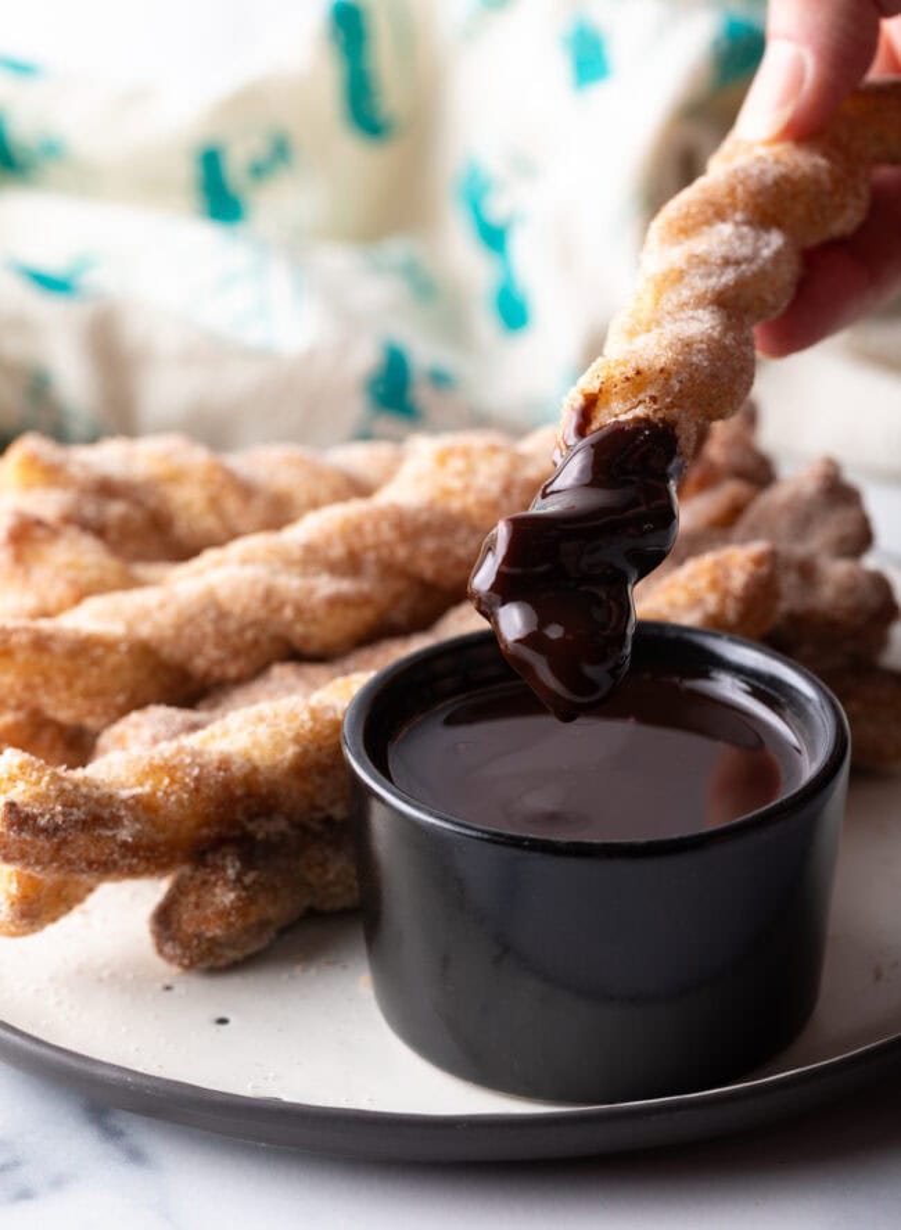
From the viewpoint of this photo, the twisted pastry stick at (252, 895) is 38.7 cm away.
In this image, the depth of the black ramekin is roughly 35.1 cm.
The distance between the lens and the point at (879, 917) is 40.3 cm.
The direct distance between the twisted pastry stick at (252, 895) and the black ramekin at (595, 910) works out to 6.1 cm.
In this image, the depth of the point at (788, 211) is roughly 42.5 cm.
Measured from the camera, the point at (458, 906) is 35.8 cm away.
The point at (804, 200) has a depth from the camera of 42.9 cm.
